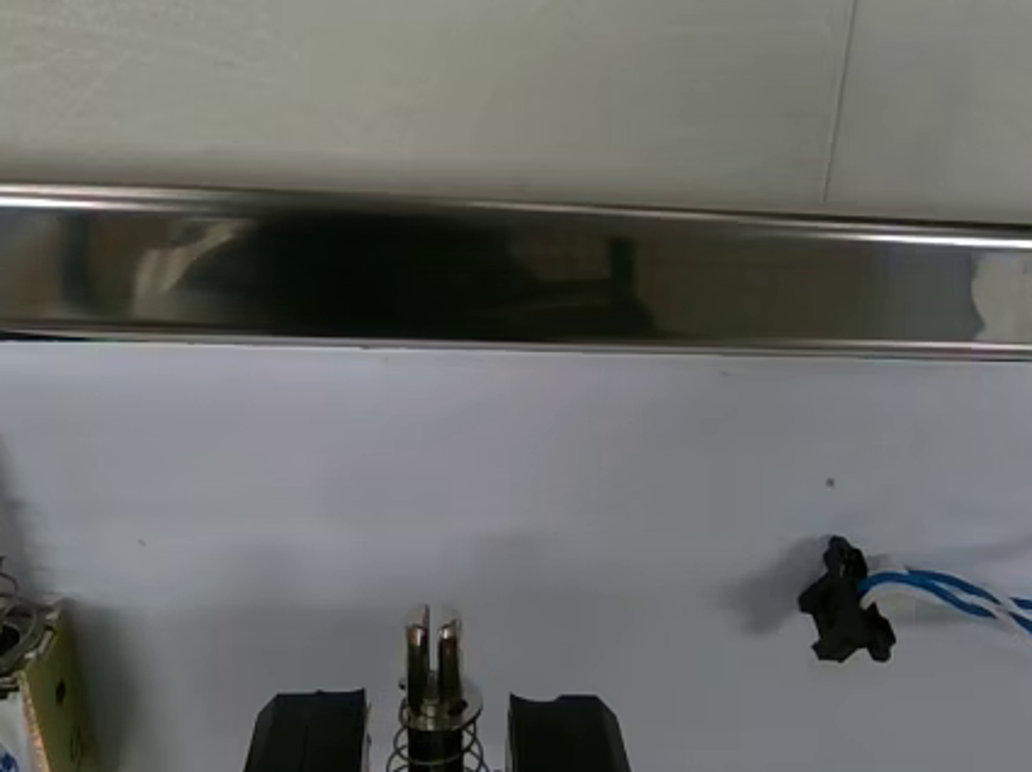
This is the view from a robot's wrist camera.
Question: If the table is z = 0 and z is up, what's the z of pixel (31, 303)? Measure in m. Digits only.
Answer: 0.030

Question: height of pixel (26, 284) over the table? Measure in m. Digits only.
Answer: 0.030

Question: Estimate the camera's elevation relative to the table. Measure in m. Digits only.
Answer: 0.102

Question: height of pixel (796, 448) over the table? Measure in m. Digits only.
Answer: 0.000

